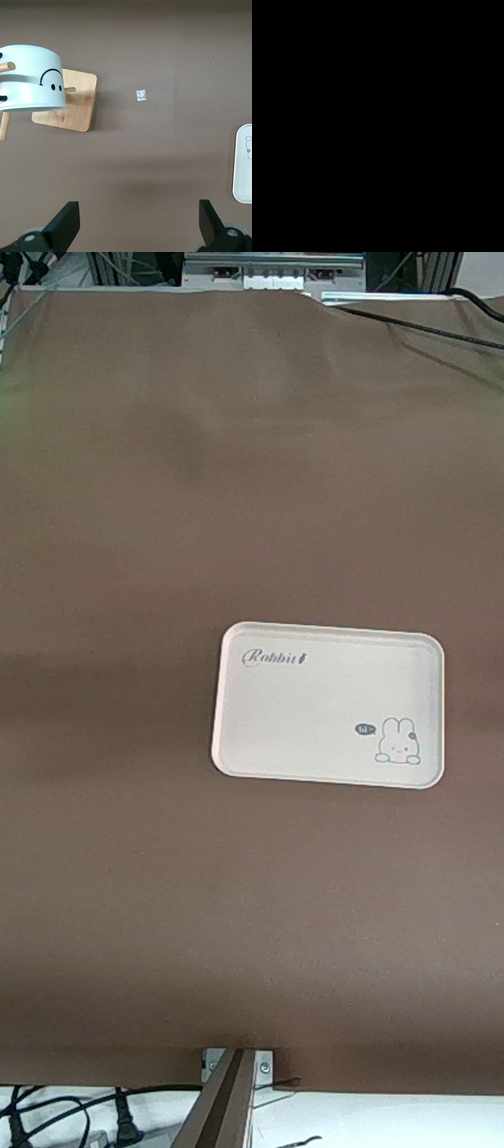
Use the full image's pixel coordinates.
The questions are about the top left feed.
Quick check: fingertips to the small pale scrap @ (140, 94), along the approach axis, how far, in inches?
16.0 in

